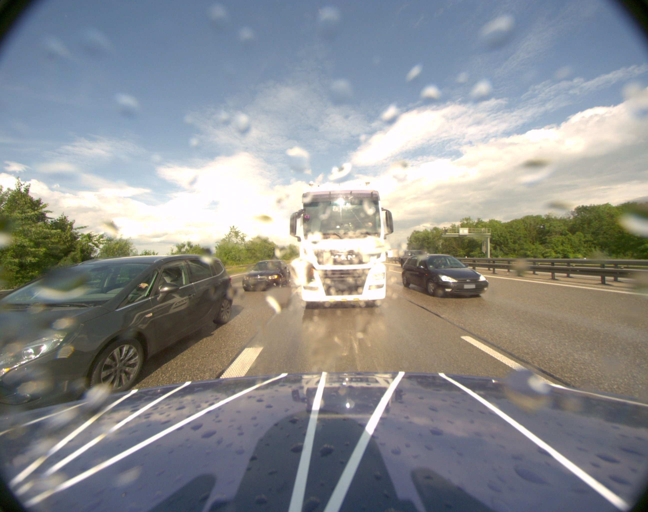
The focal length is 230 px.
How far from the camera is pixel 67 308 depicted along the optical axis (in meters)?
2.94

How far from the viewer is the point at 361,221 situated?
8353 millimetres

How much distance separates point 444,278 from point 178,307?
25.1 ft

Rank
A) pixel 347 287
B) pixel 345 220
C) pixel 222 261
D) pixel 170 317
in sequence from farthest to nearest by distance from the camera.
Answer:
pixel 222 261, pixel 345 220, pixel 347 287, pixel 170 317

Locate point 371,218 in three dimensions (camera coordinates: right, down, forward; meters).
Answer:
(1.52, -1.32, 7.49)

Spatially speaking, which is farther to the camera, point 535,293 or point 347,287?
point 535,293

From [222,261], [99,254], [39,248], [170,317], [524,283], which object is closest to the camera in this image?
[170,317]

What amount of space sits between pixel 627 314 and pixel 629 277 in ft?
15.6

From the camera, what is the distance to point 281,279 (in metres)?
11.3

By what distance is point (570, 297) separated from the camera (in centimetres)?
752

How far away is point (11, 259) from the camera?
1057 centimetres

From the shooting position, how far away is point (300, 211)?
6366 mm

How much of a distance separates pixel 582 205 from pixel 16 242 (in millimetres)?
117474

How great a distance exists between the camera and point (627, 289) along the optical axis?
8751mm

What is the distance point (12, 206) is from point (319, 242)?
1909cm

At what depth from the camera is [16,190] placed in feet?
44.3

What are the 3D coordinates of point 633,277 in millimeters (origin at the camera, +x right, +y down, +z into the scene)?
(11059, 674, 8172)

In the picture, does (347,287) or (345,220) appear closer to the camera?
(347,287)

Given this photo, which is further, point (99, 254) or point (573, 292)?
point (99, 254)

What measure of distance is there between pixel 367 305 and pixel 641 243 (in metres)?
49.2

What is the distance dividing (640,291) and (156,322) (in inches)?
580

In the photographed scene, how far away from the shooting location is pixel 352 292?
644cm

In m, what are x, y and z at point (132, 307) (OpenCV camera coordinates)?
(-2.62, 0.66, 3.10)
